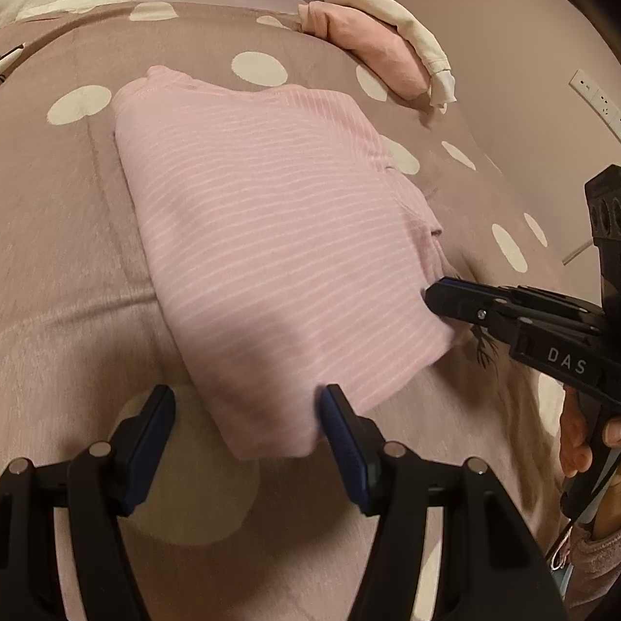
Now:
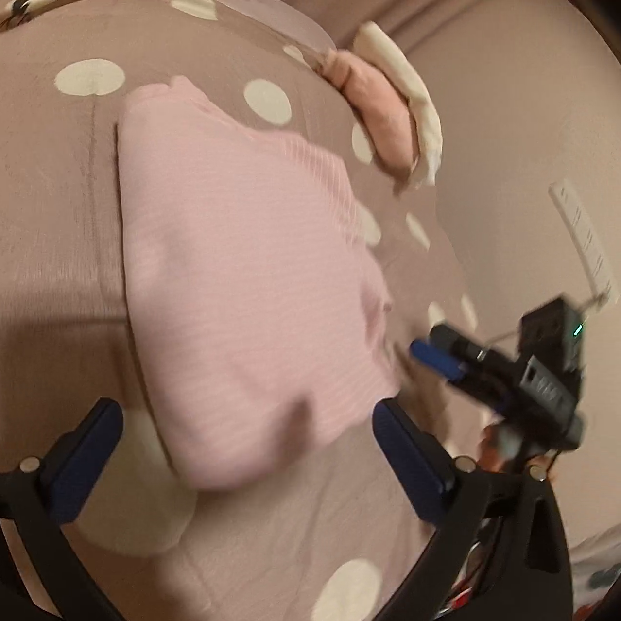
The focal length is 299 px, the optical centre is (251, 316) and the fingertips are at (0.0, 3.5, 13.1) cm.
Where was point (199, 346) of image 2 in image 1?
[227, 305]
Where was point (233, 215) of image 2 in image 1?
[242, 167]
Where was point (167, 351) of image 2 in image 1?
[195, 316]
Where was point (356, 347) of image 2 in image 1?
[411, 280]
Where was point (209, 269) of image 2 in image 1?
[224, 225]
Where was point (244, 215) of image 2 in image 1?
[254, 165]
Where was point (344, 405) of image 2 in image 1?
[409, 342]
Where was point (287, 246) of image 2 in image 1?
[310, 184]
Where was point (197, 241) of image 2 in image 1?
[206, 200]
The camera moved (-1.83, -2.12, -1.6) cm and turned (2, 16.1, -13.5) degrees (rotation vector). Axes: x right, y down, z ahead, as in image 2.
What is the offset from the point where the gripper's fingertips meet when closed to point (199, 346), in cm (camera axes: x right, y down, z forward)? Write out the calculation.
In image 1: (227, 305)
Lens distortion: small
Without the rotation = (227, 305) rotated by (-2, -16.1, 13.5) degrees = (141, 299)
Disparity in x = 141 - 199 = -58 px
Pixels from centre = 141 - 251 = -110 px
Depth = (focal length × move right - pixels from centre × move ahead) / disparity = (299 × (-1.83) - (-110) × (-1.6)) / (-58) = (-547.17 - 176) / (-58) = -723.17 / (-58) = 12.5 cm
Right of the camera = (x - centre x) × depth / focal length = (199 - 251) × 12.5 / 299 = -2.2 cm
Down from the camera = (y - centre y) × depth / focal length = (346 - 316) × 12.5 / 299 = 1.3 cm
Offset = (right, down, depth) - fingertips = (-2.2, 1.3, 12.5) - (0.0, 3.5, 13.1) = (-2.2, -2.2, -0.6) cm
Between the fingers? no
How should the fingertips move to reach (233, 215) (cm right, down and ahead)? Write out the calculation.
In image 1: (242, 167)
Lens distortion: too large to triangulate
Depth by eye ≈ 16.4 cm
Right of the camera ≈ -1.0 cm
Down from the camera ≈ -5.8 cm
Offset = (right, down, depth) - fingertips = (-1.0, -5.8, 16.4) - (0.0, 3.5, 13.1) = (-1.0, -9.3, 3.3) cm
Between the fingers? no
